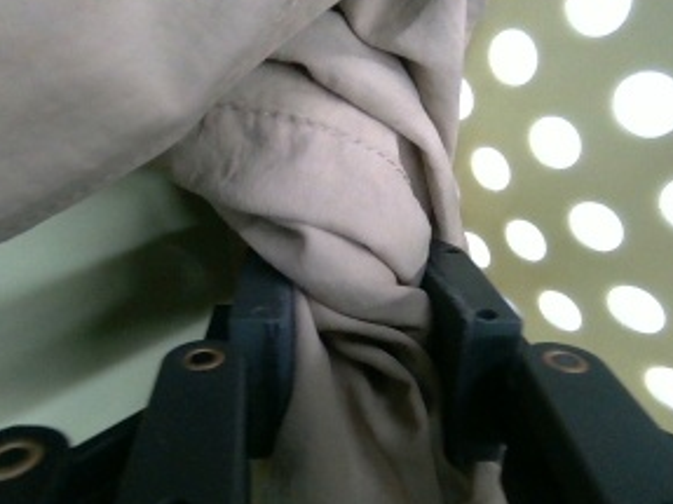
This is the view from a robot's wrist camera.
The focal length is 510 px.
**Tell me the distance from the viewpoint to the beige cloth @ <343, 221>. Use centimeters.**
approx. 7.8 centimetres

**Which is the closer of the two, the point at <390, 59> or the point at <125, 263>?**
the point at <390, 59>

